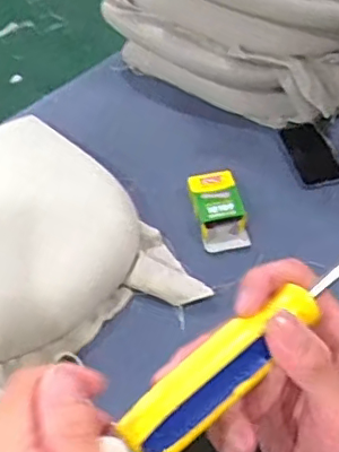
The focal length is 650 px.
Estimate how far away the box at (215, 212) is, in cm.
107.8
